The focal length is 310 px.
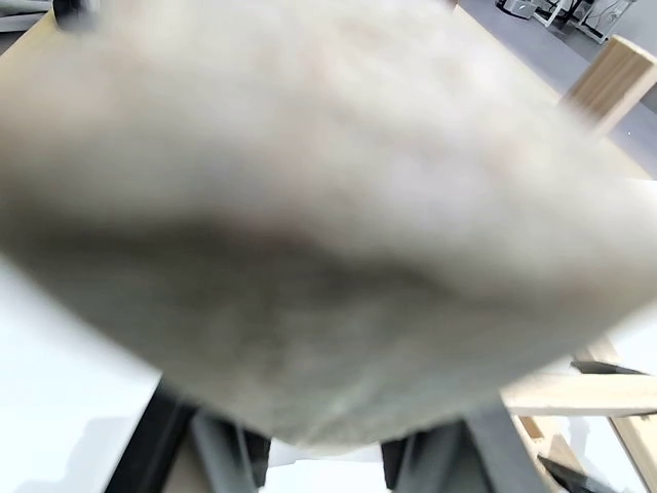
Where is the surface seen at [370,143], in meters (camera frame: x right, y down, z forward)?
(0.004, -0.011, 0.031)

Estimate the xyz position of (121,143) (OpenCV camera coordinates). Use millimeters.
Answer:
(-19, -11, 30)

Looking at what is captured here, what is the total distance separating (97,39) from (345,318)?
0.040m

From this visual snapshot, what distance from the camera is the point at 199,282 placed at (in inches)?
1.44

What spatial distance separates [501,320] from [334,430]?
0.150ft

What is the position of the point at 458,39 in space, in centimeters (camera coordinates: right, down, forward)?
(1.5, -2.4, 3.5)

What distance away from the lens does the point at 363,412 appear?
0.189ft

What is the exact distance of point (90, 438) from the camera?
20.0 cm

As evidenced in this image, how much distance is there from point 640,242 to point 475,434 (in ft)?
0.116

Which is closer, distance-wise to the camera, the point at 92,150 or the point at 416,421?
the point at 92,150

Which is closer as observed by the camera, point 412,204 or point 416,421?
point 412,204

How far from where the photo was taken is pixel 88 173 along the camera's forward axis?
30mm

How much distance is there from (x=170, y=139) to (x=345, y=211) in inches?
0.72

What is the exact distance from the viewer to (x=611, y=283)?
0.037m

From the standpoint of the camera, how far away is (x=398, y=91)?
31mm

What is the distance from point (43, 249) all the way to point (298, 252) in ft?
0.088

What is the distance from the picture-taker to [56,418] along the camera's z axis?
0.662ft

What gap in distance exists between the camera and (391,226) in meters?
0.034

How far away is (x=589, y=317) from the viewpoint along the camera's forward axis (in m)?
0.040
